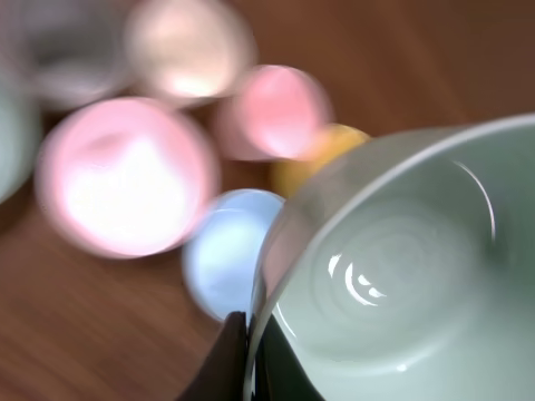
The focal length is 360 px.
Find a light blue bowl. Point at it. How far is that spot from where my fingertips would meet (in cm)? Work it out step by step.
Where the fingertips would meet: pixel (249, 329), depth ≈ 9.5 cm
Light blue bowl: pixel (222, 251), depth ≈ 34.9 cm
Ahead = object depth - fingertip depth = 34.9 - 9.5 = 25.4 cm
Right of the fingertips ≈ -2.9 cm
Down from the fingertips ≈ 1.4 cm
Total distance = sqrt(ahead^2 + right^2 + down^2) = sqrt(25.4^2 + (-2.9)^2 + 1.4^2) = 25.6 cm
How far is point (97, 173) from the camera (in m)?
0.30
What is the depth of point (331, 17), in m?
0.44
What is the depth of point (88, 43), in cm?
29.9
